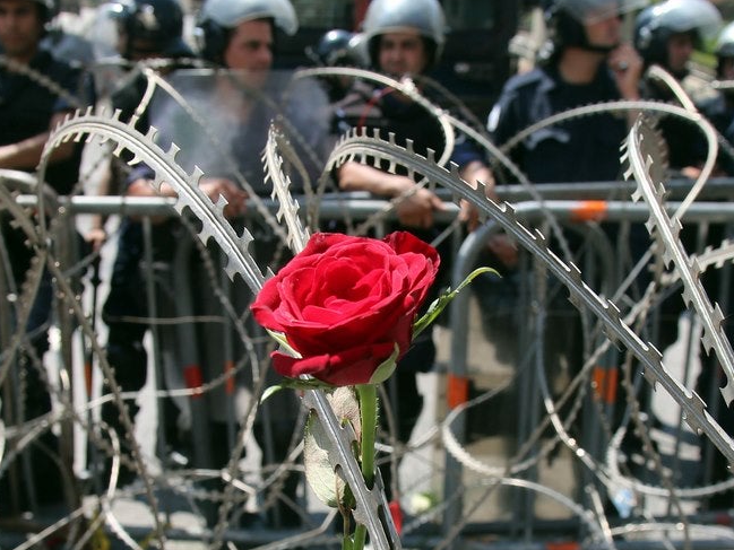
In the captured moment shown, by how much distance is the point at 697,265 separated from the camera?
1.27 metres

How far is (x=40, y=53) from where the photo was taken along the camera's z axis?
4.27 meters

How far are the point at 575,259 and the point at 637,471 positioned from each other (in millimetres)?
1268

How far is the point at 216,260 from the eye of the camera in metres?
3.45

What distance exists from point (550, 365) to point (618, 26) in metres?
1.41

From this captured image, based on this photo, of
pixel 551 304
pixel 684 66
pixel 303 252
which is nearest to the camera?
pixel 303 252

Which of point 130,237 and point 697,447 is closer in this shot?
point 130,237

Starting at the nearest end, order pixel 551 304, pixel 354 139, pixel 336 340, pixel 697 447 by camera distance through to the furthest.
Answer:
pixel 336 340 < pixel 354 139 < pixel 551 304 < pixel 697 447

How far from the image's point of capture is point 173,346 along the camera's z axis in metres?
3.67

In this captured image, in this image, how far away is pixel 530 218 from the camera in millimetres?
3078

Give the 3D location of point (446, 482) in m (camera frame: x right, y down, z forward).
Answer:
(0.25, 0.66, 3.15)

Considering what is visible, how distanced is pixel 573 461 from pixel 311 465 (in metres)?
2.76

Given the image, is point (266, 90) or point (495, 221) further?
point (266, 90)

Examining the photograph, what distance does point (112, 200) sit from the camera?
3220 mm

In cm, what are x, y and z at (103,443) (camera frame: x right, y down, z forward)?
(-63, 41, 240)

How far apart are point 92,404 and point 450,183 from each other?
128 centimetres

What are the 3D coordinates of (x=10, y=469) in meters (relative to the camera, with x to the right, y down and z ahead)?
(-1.34, 0.73, 3.74)

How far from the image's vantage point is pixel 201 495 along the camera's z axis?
2.67 meters

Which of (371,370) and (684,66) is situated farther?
(684,66)

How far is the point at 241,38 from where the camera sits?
12.9 ft

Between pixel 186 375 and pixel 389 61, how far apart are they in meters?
1.48

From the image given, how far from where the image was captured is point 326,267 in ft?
3.15

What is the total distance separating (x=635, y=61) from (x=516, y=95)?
3.33 ft
